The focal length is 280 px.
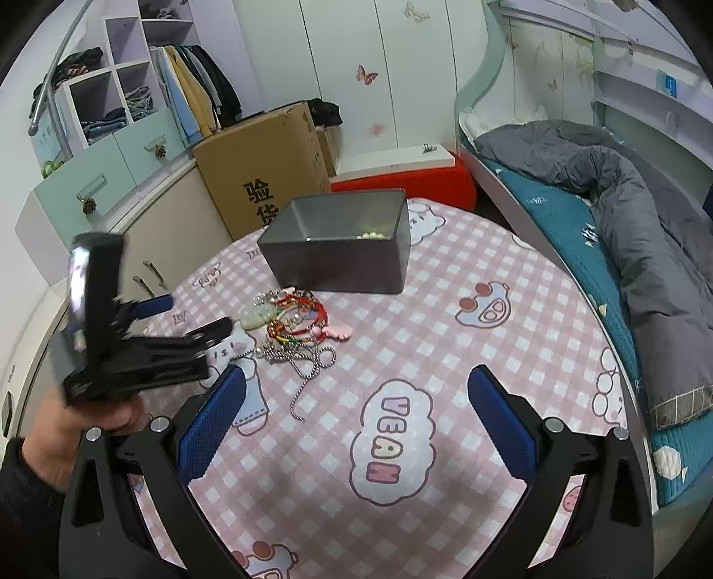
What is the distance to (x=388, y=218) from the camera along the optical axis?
313 millimetres

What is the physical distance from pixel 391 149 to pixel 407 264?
4.752 ft

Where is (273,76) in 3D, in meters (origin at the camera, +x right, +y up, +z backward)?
(-0.463, 1.211, -1.157)

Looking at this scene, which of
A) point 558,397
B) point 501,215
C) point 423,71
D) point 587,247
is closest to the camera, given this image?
point 558,397

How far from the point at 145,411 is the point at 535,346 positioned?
397 millimetres

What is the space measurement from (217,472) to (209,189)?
1.091m

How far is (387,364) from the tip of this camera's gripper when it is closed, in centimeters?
9.7

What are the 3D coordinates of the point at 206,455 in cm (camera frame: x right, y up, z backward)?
(-4.9, -5.4, -6.8)

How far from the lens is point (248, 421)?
20.2 cm

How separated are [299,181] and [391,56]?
0.962 m

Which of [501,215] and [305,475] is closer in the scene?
[305,475]

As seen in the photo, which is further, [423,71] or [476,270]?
[423,71]

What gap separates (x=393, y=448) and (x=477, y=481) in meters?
0.066

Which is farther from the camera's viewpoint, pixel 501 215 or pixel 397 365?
pixel 501 215

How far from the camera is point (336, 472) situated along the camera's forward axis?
0.536 ft

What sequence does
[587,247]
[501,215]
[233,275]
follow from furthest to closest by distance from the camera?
[501,215]
[587,247]
[233,275]

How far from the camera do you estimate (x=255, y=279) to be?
334 millimetres

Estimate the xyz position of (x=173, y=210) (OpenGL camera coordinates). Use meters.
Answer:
(-0.644, 0.283, -0.790)

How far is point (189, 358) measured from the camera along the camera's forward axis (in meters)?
0.159

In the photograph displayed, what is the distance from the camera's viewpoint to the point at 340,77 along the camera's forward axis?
3.910 ft

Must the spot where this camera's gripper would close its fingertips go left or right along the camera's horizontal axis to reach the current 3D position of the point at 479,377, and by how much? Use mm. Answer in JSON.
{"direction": "right", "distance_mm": 48}

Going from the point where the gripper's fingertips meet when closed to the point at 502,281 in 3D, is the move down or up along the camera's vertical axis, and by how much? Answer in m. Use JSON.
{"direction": "up", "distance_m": 0.045}

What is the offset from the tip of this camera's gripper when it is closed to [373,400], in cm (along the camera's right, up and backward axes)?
(1.3, -4.8, -7.0)

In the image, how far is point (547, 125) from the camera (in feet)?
3.256

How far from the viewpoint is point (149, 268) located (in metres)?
0.677

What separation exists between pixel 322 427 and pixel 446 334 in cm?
12.8

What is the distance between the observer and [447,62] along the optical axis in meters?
1.080
